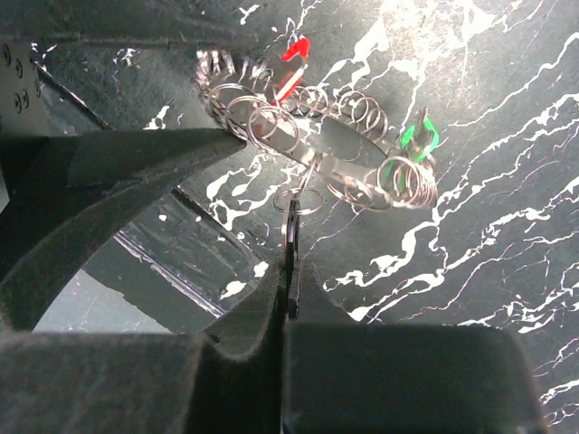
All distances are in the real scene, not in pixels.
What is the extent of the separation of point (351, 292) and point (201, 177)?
6.63 inches

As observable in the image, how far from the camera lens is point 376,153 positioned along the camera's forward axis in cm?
29.9

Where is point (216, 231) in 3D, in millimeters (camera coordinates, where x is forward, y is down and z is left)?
(341, 12, 62)

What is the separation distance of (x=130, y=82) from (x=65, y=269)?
0.209m

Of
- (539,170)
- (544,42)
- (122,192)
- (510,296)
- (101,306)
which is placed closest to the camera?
(122,192)

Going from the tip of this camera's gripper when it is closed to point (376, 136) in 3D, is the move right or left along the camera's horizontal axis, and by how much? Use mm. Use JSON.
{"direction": "right", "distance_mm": 65}

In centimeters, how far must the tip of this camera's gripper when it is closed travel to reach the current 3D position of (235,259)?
21.1

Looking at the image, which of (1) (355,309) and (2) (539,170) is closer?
(2) (539,170)

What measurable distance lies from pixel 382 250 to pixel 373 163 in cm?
8.1

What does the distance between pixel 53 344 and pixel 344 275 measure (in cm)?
32.8

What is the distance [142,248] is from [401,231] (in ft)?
0.740

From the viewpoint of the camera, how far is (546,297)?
352 millimetres

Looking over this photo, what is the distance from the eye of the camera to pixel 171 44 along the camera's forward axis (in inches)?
4.91

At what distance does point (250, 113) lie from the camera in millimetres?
159

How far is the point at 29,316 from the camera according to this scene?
0.102 meters

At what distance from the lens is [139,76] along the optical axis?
28.3 centimetres

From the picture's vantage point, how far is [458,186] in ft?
1.006

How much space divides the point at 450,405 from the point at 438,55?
0.921 ft

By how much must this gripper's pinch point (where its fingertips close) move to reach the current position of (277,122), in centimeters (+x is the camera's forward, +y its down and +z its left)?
(1.6, -5.9, 0.6)

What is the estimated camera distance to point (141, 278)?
1.195ft

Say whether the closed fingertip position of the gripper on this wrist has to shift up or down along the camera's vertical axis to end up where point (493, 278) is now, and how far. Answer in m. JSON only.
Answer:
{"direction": "down", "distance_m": 0.036}

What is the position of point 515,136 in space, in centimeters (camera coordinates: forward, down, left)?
(28.5, -6.1, -17.1)

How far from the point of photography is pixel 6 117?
0.126m

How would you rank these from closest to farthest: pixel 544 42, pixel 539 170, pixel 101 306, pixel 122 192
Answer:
pixel 122 192 → pixel 544 42 → pixel 539 170 → pixel 101 306

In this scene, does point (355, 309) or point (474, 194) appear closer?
point (474, 194)

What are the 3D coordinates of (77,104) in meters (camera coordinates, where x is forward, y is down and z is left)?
(0.298, -0.083, 0.156)
